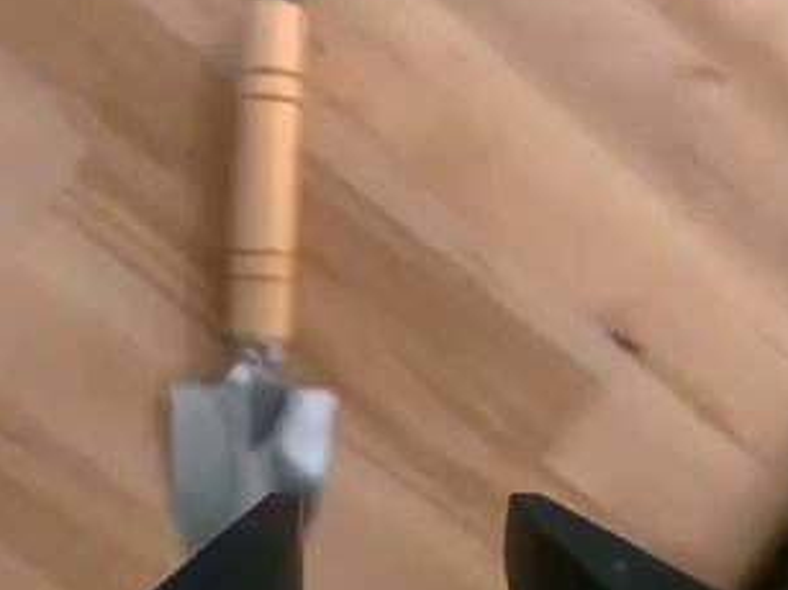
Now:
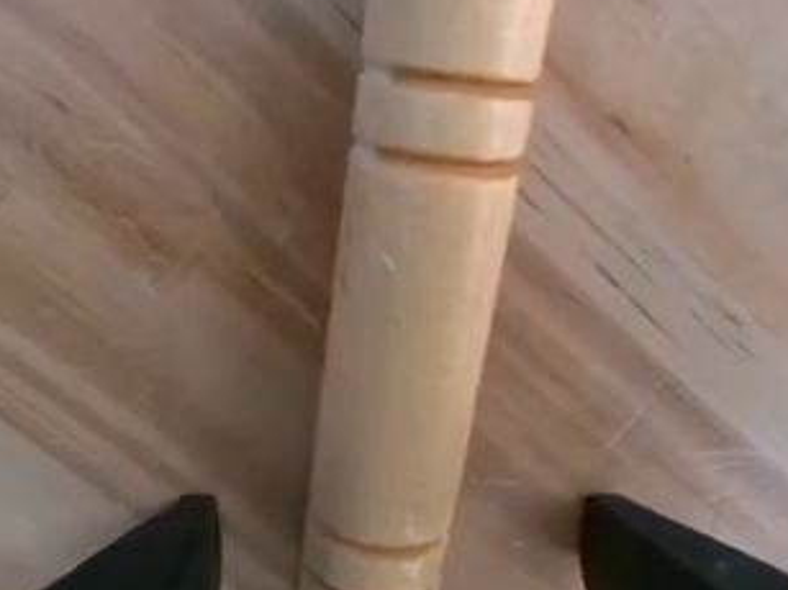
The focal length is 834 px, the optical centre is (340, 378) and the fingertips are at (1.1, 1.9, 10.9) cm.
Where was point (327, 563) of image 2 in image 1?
[231, 264]
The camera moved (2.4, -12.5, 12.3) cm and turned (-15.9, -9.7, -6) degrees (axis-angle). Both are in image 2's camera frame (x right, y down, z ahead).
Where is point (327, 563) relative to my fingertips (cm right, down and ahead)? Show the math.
Match in image 1: (231, 264)
Lens distortion: small
Without the rotation = (231, 264) rotated by (15.9, 9.7, 6) degrees = (397, 9)
Shift in y = 9 - 563 = -554 px
Pixels from centre = 9 - 378 = -369 px
Depth = (focal length × move down - pixels from centre × move ahead) / shift = (834 × (-12.5) - (-369) × 12.3) / (-554) = (-10425 - (-4538.7)) / (-554) = -5886.3 / (-554) = 10.6 cm
Right of the camera = (x - centre x) × depth / focal length = (327 - 340) × 10.6 / 834 = -0.2 cm
Down from the camera = (y - centre y) × depth / focal length = (563 - 378) × 10.6 / 834 = 2.4 cm
Offset = (right, down, depth) - fingertips = (-0.2, 2.4, 10.6) - (1.1, 1.9, 10.9) = (-1.3, 0.5, -0.3) cm
Is that point where the fingertips would close? yes
